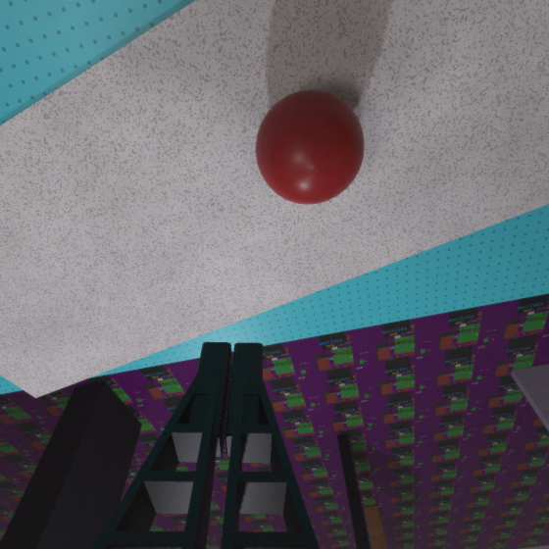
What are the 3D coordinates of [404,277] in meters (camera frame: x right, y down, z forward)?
(0.122, 0.003, 0.337)

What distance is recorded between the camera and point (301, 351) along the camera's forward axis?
1.637 metres

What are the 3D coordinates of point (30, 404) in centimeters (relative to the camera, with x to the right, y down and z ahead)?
(-122.6, 65.4, 181.4)

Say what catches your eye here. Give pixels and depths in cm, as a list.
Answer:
- ball (310,147): 19.4 cm

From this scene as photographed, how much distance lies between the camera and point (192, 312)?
0.351 metres

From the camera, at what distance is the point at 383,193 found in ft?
0.926

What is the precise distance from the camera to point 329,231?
0.301 m

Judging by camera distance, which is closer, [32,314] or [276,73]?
[276,73]

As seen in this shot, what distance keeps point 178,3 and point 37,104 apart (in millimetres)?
113

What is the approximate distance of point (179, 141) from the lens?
9.98 inches

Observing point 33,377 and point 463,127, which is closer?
point 463,127

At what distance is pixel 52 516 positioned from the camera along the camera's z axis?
4.185ft

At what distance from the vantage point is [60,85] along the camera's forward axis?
232 millimetres

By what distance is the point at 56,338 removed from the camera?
14.46 inches

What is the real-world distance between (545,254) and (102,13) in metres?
0.388

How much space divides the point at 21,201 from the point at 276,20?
22.7 cm

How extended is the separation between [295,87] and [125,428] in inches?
76.95

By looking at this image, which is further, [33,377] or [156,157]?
[33,377]
